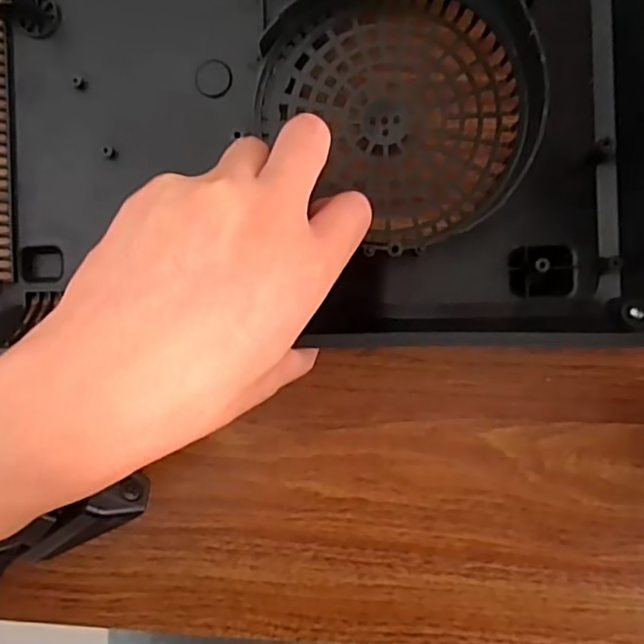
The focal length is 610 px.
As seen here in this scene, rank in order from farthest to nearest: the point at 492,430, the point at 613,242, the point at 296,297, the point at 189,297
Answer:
1. the point at 492,430
2. the point at 613,242
3. the point at 296,297
4. the point at 189,297

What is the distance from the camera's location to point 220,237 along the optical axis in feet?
0.670

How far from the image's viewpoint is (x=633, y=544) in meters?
0.319

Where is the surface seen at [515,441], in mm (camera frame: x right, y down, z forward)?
(97, 60, 318)

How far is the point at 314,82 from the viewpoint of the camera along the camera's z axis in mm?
302

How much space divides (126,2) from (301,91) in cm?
10.5

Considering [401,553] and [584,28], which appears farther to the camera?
[401,553]

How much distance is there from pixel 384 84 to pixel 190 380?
0.188 meters

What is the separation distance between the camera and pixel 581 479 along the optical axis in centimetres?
31.8

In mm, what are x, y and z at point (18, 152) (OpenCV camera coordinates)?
(-159, -88, 306)

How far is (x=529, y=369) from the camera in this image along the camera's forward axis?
31.6 centimetres

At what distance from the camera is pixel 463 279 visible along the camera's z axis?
0.982ft

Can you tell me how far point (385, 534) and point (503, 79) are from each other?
0.235 meters

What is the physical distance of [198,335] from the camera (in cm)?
19.7

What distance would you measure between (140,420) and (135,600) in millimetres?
185

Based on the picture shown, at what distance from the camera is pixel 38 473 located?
18.8 cm

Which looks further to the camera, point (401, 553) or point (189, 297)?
point (401, 553)

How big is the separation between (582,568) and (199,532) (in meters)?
0.197

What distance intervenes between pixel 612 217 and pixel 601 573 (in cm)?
17.7

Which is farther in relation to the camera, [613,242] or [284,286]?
[613,242]

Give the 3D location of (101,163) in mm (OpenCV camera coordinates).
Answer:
(-114, -81, 306)

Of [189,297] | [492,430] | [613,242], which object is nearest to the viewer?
[189,297]

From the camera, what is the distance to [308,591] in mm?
323
